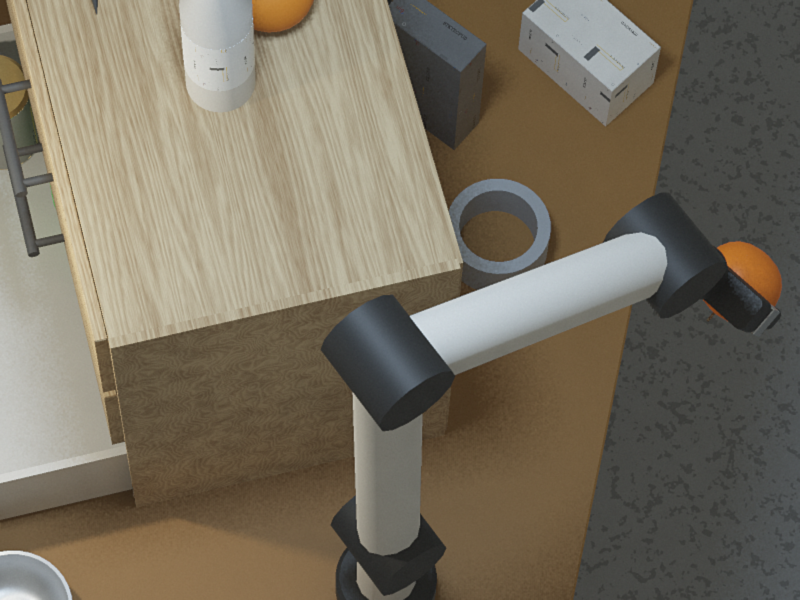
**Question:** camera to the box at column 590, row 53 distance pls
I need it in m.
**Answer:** The camera is 3.15m from the box at column 590, row 53.

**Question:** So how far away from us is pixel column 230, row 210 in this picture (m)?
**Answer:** Maybe 2.73m.

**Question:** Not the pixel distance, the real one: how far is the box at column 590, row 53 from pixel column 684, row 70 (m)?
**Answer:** That's roughly 1.16m.

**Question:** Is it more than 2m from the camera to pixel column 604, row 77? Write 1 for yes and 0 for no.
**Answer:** 1

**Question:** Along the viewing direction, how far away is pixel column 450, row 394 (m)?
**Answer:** Maybe 3.09m.

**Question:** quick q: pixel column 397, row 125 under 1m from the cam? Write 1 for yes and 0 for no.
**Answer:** 0

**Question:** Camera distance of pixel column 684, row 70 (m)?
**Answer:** Approximately 4.29m.

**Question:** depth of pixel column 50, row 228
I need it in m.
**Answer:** 3.14m from the camera.

